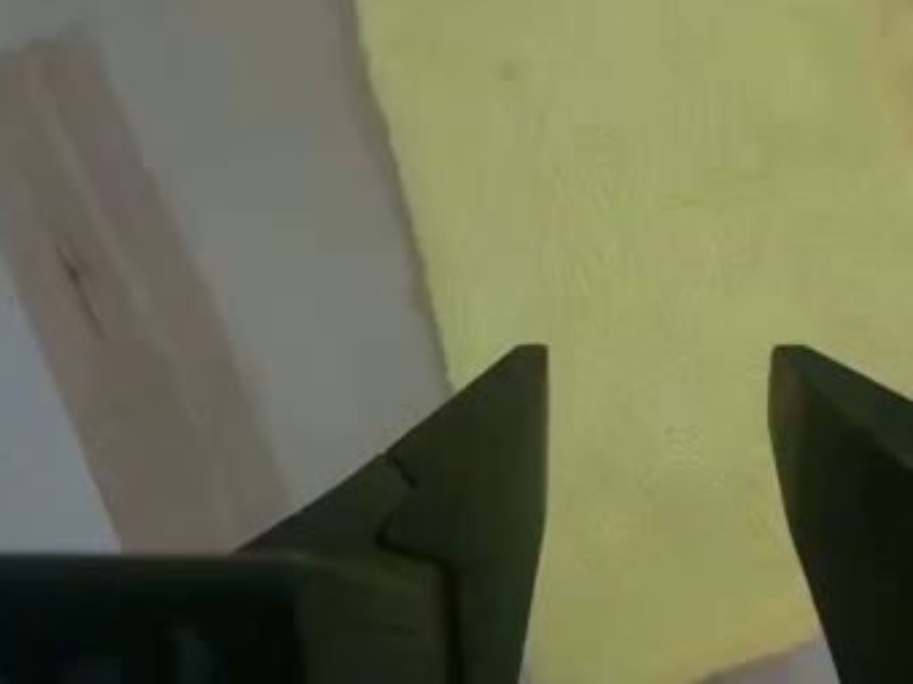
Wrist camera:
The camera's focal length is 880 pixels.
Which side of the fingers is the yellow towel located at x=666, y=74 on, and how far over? right by 13 mm
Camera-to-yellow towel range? 234 mm
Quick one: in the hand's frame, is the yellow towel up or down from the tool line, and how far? up by 12 mm
